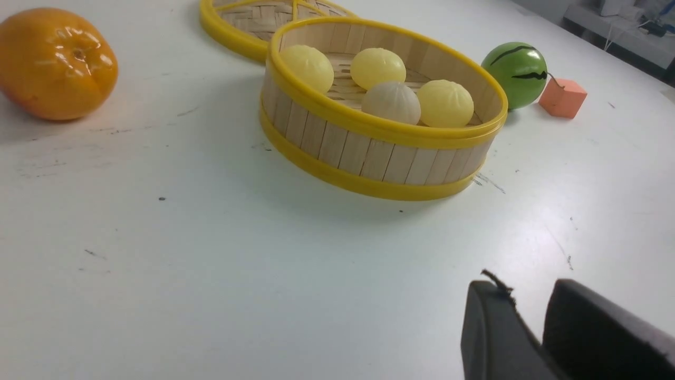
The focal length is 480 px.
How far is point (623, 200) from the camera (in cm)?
47.8
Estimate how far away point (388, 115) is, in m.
0.39
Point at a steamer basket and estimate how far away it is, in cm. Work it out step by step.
Pixel: (369, 158)
Edges: (264, 77), (492, 142)
Size in pixels = √((492 - 264)² + (142 - 77)²) = 237 px
Real size ≈ 19.9 cm
Distance from the camera = focal length × real size / size in pixels = 480 × 19.9 / 237 = 40.3 cm
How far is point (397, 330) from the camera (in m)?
0.29
